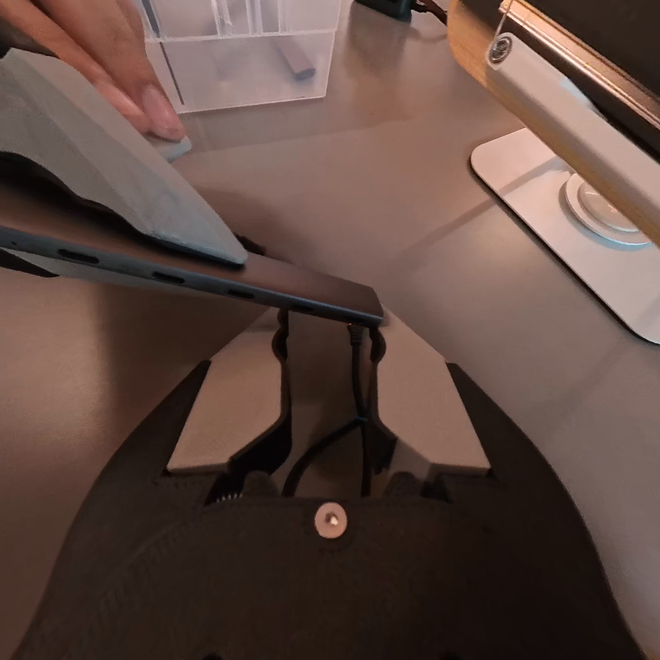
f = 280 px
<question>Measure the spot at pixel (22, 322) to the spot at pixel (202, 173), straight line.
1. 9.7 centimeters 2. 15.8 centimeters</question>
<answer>2</answer>
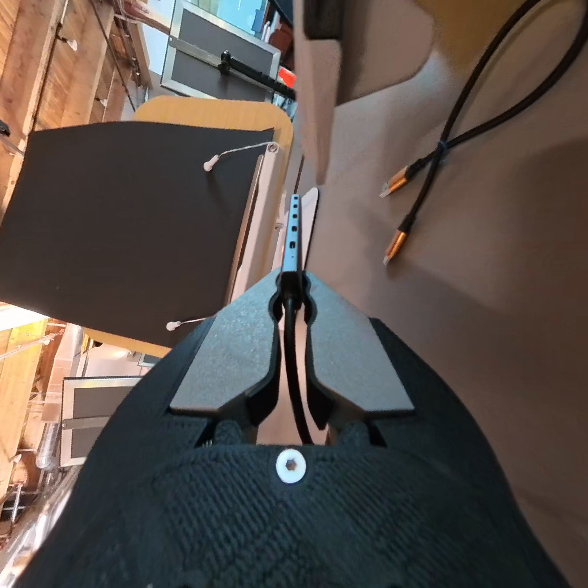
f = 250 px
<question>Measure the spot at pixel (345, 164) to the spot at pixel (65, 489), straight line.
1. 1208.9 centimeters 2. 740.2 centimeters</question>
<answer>2</answer>
